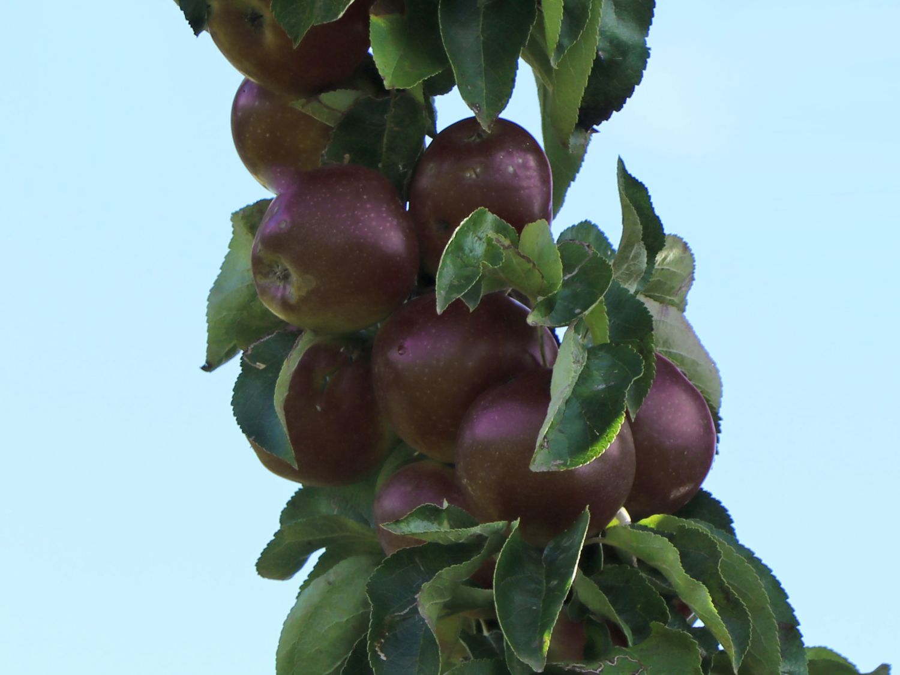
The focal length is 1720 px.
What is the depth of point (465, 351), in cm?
66.2
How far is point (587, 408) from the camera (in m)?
0.61
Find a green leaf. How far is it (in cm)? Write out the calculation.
Pixel: (237, 294)
Edge pixels: (221, 365), (251, 204)
Size in the image = sqrt((251 - 221)^2 + (365 - 204)^2) = 164 px
True size ≈ 7.1 cm
Depth = focal length * true size / size in the image = 1720 * 7.1 / 164 = 74.5 cm
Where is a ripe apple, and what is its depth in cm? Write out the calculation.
Pixel: (449, 363)
Edge pixels: (383, 408), (527, 313)
Size in the image = sqrt((527 - 383)^2 + (408 - 313)^2) = 173 px
True size ≈ 6.7 cm
Depth = focal length * true size / size in the image = 1720 * 6.7 / 173 = 66.6 cm
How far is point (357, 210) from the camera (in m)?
0.68
